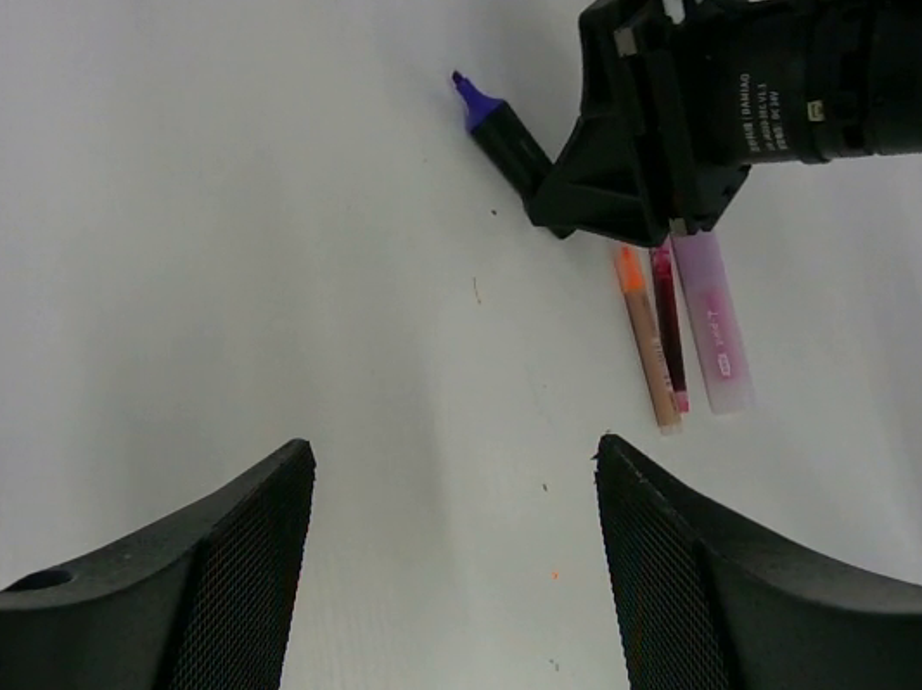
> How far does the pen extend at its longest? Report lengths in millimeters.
Lengthwise, the pen comes in at around 72 millimetres.
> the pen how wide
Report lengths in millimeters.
Width-wise, the pen comes in at 24 millimetres.
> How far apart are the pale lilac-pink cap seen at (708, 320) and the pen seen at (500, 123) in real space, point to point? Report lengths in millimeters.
The vector from the pale lilac-pink cap to the pen has a length of 163 millimetres.
